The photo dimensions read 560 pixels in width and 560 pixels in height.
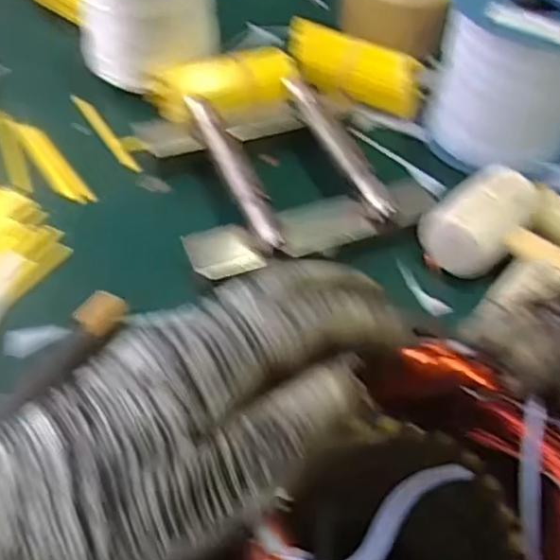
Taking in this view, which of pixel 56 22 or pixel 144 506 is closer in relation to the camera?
pixel 144 506

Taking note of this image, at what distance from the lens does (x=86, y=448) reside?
0.572 feet

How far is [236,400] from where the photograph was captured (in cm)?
19.0

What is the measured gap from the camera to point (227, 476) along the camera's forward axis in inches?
6.97

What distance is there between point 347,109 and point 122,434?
49.6cm

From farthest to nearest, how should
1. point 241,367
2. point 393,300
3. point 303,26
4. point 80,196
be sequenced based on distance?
point 303,26, point 80,196, point 393,300, point 241,367

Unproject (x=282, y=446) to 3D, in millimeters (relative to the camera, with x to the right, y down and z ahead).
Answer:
(1, 45, 180)

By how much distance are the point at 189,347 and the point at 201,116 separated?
39.6cm

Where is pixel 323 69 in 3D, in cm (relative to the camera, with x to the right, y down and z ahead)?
(4.2, -19.8, 62.8)

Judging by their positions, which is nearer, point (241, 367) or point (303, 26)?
point (241, 367)

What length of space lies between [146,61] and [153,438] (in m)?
0.505

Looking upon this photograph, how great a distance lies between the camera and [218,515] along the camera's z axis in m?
0.174

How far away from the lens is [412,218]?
50.9 centimetres

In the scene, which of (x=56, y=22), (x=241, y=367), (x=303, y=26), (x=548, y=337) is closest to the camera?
(x=241, y=367)

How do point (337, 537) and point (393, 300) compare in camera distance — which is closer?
point (337, 537)

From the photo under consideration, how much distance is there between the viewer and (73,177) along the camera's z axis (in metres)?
0.559

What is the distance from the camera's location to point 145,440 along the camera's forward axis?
0.176 metres

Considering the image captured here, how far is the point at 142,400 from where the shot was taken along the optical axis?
18.3 cm

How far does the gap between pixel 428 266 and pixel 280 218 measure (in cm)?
12.0

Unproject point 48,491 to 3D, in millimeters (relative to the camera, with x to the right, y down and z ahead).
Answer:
(-59, 54, 172)

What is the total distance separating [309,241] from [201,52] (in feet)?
0.788

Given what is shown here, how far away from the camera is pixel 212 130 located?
1.804 feet

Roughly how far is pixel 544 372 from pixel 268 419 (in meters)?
0.098
